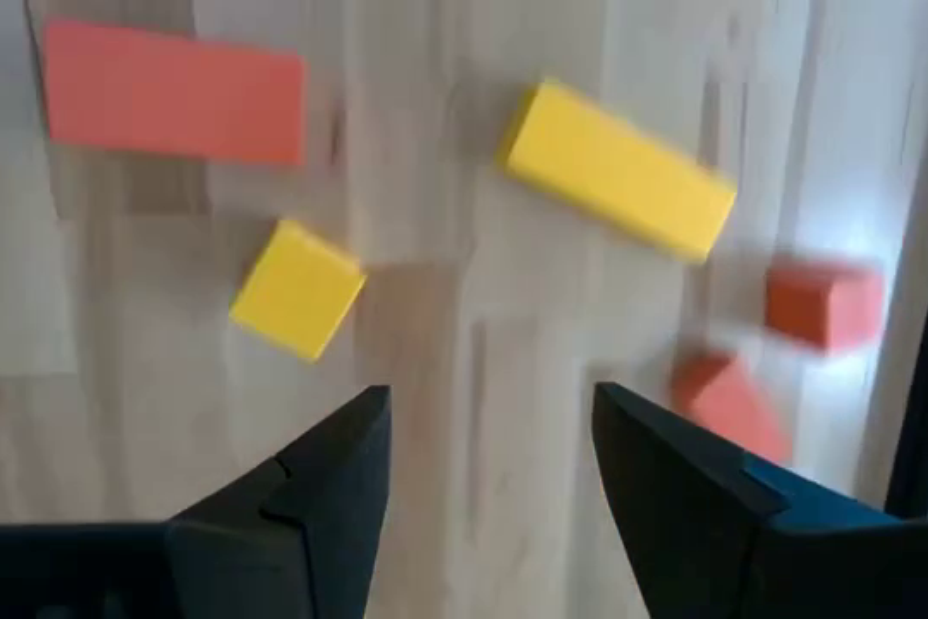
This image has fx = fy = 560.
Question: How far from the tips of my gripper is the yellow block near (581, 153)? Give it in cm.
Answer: 11.3 centimeters

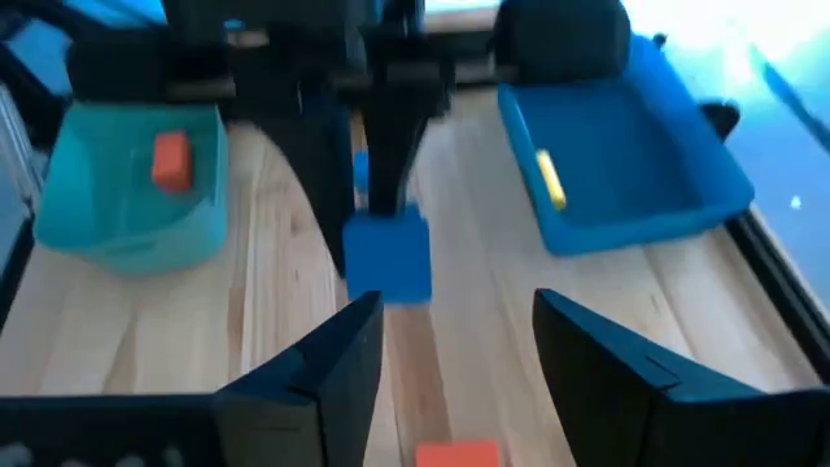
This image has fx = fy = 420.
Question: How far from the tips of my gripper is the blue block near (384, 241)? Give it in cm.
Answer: 4.9 centimeters

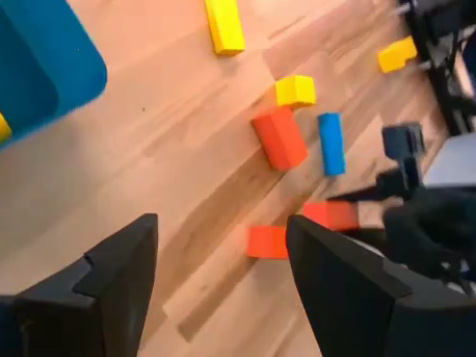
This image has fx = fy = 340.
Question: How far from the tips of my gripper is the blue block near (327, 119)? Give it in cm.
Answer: 34.7 centimeters

